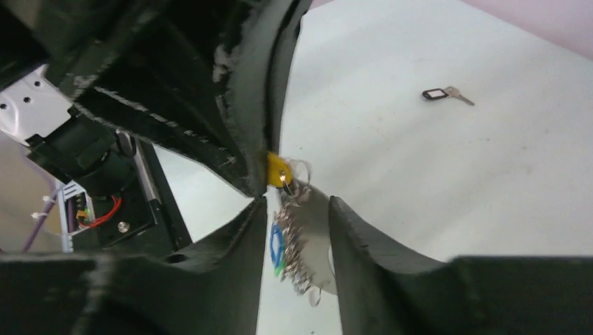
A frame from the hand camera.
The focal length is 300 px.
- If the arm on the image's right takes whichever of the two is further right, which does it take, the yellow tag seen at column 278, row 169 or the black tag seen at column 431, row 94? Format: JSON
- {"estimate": "the black tag"}
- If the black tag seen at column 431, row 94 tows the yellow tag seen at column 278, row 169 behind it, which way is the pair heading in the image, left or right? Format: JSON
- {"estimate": "right"}
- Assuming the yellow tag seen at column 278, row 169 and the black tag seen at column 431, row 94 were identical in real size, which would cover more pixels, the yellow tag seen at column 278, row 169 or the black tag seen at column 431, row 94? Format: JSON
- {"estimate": "the yellow tag"}
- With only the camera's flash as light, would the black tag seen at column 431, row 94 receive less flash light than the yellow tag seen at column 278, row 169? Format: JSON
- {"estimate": "yes"}
